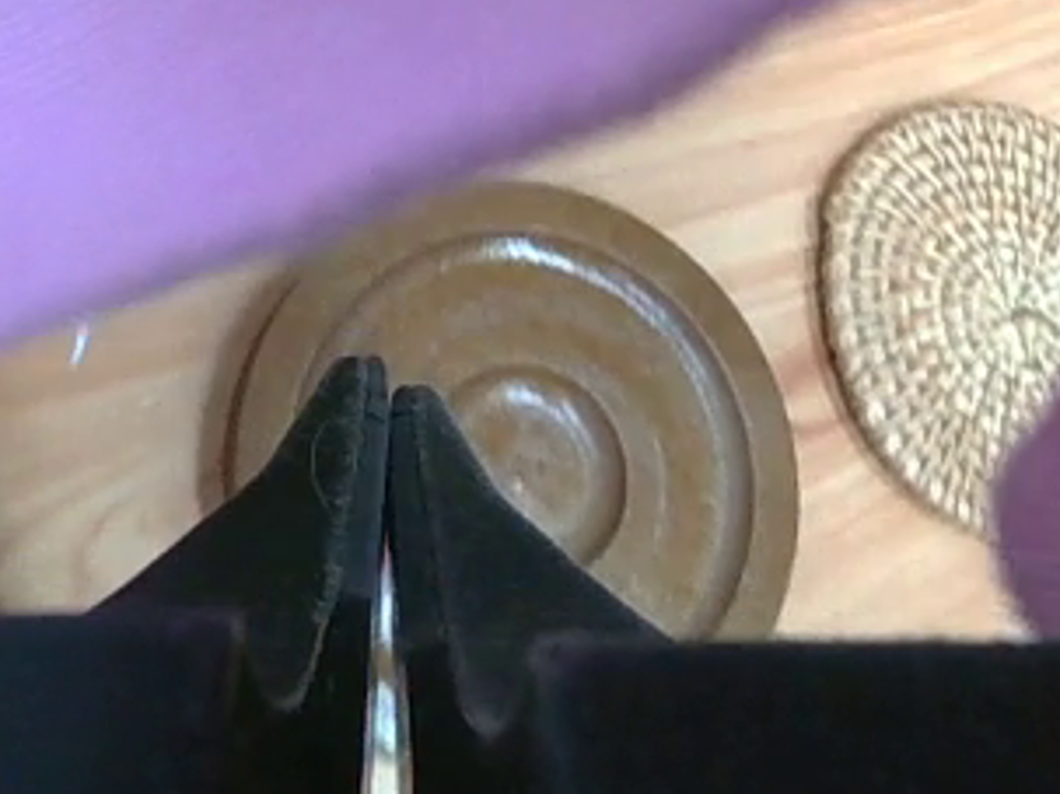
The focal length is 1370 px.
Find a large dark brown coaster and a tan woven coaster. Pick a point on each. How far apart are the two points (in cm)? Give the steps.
Large dark brown coaster: at (606, 383), depth ≈ 25.8 cm
Tan woven coaster: at (974, 222), depth ≈ 30.1 cm
Offset across the image ≈ 9.3 cm
Depth offset = 30.1 − 25.8 = 4.3 cm
Distance = √(offset across the image² + depth offset²) = √(9.3² + 4.3²) = 10.2 cm
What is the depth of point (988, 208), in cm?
30.4
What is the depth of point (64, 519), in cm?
23.0
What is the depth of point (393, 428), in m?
0.125
